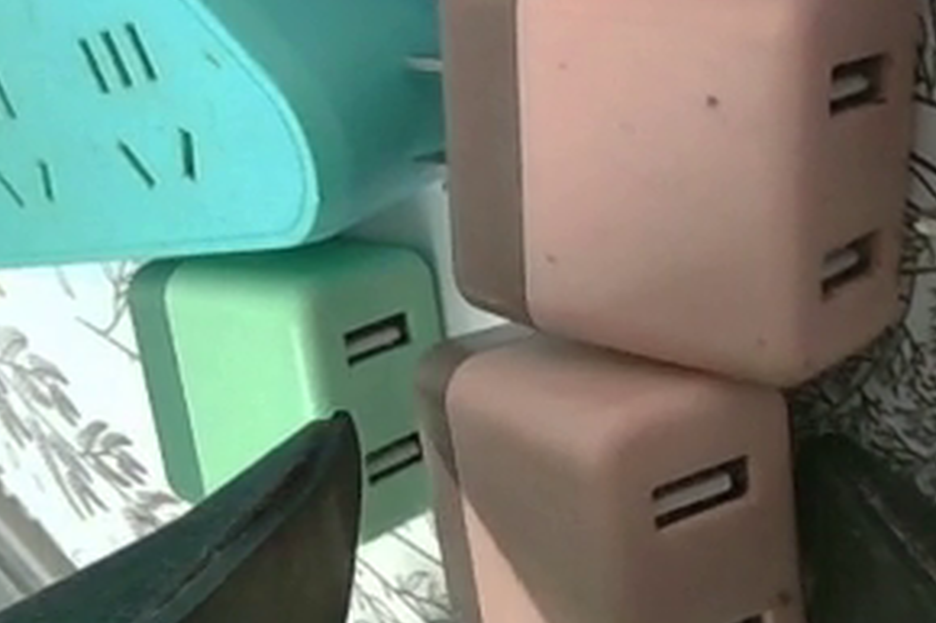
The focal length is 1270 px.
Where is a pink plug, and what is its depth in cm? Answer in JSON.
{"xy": [634, 576], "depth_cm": 13.1}
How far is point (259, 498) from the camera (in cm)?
11.6
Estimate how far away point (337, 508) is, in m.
0.135
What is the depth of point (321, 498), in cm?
12.8
